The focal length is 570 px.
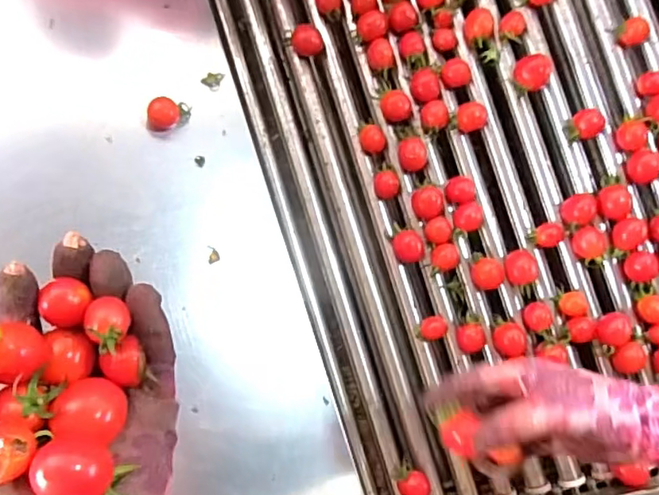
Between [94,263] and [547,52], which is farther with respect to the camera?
[547,52]

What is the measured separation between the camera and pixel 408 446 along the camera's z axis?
55.7cm

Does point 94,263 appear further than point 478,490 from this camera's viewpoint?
No

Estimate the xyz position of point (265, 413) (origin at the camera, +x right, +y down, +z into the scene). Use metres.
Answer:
(-0.059, 0.153, 0.523)

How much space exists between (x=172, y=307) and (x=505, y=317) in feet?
1.02

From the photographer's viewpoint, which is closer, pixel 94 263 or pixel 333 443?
pixel 94 263

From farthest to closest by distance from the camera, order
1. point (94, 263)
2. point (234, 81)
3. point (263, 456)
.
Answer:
point (234, 81) > point (263, 456) > point (94, 263)

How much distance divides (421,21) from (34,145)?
37.9 centimetres

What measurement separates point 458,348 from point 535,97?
247mm

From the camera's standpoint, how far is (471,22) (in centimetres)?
55.1

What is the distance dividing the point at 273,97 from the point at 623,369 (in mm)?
422

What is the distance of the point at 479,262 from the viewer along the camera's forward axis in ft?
1.79

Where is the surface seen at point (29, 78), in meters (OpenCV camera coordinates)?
(-0.270, -0.152, 0.509)

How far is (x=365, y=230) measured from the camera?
0.58 meters

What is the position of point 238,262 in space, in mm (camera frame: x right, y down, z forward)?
(-85, 14, 534)

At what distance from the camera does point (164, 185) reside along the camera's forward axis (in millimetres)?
530

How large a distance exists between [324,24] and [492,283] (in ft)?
1.00

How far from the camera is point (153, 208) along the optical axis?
1.718 ft

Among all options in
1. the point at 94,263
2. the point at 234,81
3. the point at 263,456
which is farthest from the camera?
the point at 234,81

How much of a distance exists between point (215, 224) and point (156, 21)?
208mm

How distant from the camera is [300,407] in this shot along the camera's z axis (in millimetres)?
533

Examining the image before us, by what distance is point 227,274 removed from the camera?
1.741ft

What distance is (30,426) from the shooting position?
0.766ft
